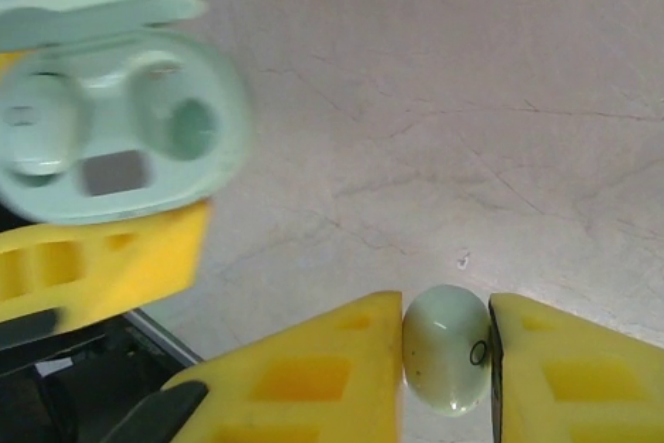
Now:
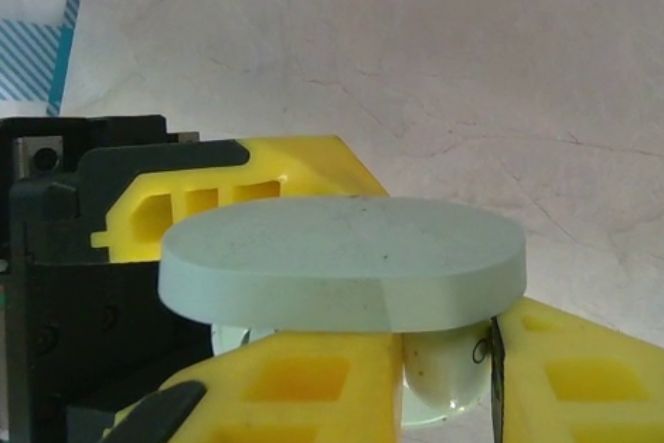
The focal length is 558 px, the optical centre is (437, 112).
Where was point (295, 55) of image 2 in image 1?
[248, 45]
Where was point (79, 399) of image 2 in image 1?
moved
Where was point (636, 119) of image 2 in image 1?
[592, 80]
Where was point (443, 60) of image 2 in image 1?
[395, 36]
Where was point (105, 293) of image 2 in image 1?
moved
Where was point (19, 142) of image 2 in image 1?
out of view
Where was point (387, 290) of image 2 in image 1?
moved
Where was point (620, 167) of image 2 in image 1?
[580, 132]
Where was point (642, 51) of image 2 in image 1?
[593, 9]
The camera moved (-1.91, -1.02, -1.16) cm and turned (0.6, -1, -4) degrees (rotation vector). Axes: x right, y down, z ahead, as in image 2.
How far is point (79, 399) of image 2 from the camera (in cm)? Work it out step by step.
Match in image 1: it moved, so can't triangulate
Depth: about 12.8 cm
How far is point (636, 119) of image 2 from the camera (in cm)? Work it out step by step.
Match in image 1: (592, 80)
Lens distortion: small
Without the rotation = (592, 80) rotated by (-0.6, 1, 4) degrees = (604, 97)
Parallax in x = 604 - 636 = -32 px
Pixels from centre = 604 - 437 = 167 px
Depth = (focal length * move right - pixels from centre * move ahead) / parallax = (558 * (-1.91) - 167 * (-1.16)) / (-32) = (-1065.78 - (-193.72)) / (-32) = -872.06 / (-32) = 27.3 cm
